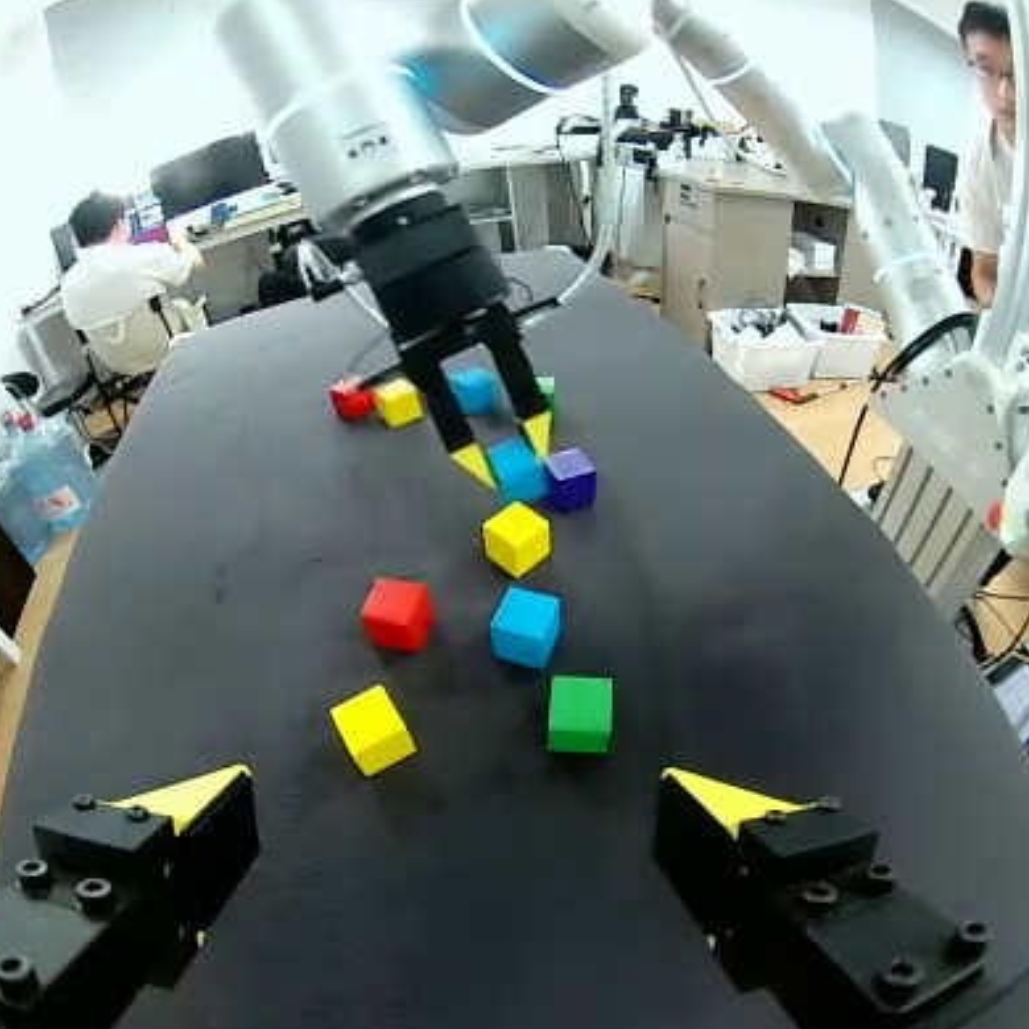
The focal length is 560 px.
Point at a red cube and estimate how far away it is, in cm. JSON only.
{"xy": [402, 608], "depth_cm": 31.6}
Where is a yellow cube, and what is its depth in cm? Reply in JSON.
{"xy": [378, 740], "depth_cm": 26.2}
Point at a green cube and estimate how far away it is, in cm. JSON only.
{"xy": [581, 700], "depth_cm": 26.1}
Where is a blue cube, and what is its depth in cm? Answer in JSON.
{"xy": [529, 616], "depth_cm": 30.0}
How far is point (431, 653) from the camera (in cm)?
32.8
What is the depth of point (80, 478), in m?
1.81
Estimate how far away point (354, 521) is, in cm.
41.7
